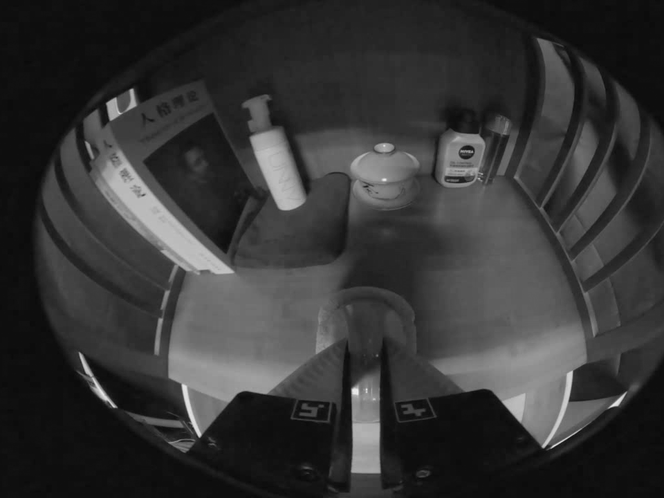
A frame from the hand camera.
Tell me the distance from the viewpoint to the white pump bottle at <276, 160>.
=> Depth: 9.5 inches.
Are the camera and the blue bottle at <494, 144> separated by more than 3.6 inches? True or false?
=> true
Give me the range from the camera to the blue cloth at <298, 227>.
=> That's 9.9 inches.
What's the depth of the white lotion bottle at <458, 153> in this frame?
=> Its depth is about 8.3 inches.
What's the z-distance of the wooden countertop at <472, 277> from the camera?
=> Approximately 7.3 inches.
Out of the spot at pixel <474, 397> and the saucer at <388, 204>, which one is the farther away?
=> The saucer at <388, 204> is deeper.
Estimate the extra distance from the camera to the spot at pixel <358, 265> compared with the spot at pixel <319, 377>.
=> About 5.2 inches further away.
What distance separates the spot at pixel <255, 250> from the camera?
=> Estimated at 9.7 inches.
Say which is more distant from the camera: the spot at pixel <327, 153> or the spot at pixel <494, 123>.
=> Farther: the spot at pixel <327, 153>
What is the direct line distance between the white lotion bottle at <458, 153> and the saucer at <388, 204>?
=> It's about 4.6 inches.
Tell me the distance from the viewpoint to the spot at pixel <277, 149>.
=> It's 9.1 inches away.
